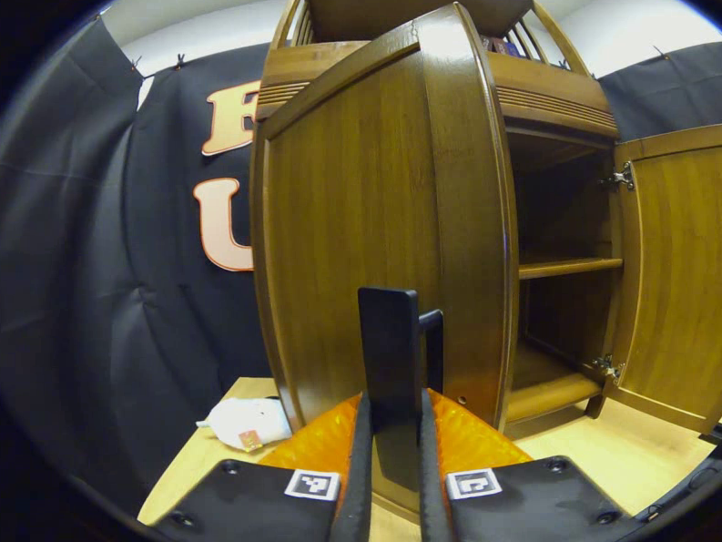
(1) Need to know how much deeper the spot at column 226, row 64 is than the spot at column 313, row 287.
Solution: Around 0.496m
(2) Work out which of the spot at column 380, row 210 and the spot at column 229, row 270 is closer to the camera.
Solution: The spot at column 380, row 210
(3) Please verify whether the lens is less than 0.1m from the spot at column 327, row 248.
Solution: No
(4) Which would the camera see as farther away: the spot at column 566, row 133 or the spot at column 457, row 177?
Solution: The spot at column 566, row 133
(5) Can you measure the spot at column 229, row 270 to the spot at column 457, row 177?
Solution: Around 0.846m
